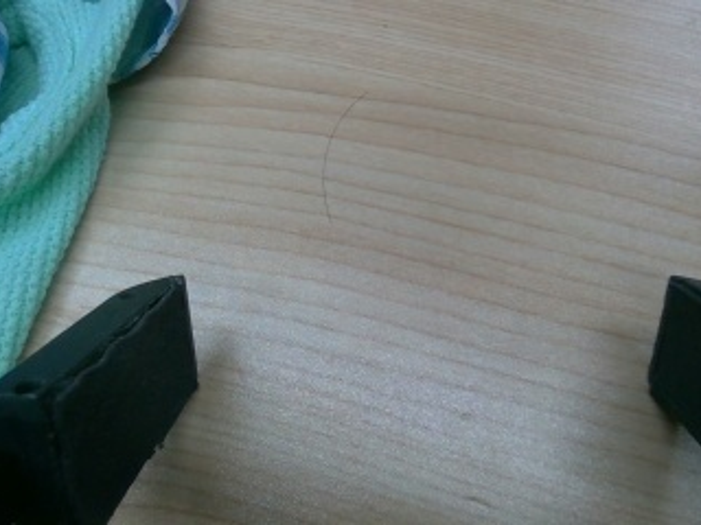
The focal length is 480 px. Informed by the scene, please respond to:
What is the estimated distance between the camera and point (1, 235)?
108 mm

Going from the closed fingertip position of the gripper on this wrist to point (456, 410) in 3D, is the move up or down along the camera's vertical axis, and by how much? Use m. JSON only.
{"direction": "down", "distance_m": 0.020}

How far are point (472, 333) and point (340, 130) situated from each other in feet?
0.206

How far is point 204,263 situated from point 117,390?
4.6 centimetres

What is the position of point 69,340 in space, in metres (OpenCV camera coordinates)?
(-0.038, 0.010, 0.066)

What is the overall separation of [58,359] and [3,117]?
0.307 feet

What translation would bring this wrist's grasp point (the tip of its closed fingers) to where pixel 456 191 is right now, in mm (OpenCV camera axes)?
(10, -26, 3)

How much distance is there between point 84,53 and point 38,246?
4.9 centimetres

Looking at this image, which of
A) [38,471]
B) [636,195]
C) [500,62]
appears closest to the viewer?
[38,471]

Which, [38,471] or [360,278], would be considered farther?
[360,278]

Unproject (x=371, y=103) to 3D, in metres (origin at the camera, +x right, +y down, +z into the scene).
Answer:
(0.006, -0.043, 0.128)

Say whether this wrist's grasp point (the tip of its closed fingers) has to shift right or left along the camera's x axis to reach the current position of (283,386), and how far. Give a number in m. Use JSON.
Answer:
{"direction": "left", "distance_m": 0.029}

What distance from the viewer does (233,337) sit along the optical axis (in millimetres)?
101

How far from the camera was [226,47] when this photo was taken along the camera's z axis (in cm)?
14.1

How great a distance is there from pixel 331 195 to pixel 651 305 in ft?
0.250

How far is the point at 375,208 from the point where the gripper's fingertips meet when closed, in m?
0.023

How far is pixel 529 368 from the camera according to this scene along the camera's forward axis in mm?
94

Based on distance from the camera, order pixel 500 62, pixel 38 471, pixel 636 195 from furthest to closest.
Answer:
pixel 500 62 > pixel 636 195 > pixel 38 471

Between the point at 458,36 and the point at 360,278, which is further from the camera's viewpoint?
the point at 458,36

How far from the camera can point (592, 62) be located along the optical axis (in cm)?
13.2

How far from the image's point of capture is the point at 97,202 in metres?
0.119

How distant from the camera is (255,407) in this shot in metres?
0.094

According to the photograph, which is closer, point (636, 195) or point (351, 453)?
point (351, 453)

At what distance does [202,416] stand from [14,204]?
0.214ft

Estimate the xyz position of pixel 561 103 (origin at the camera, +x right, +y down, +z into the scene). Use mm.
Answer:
(57, -43, 125)

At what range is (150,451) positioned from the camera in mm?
74

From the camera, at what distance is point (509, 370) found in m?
0.094
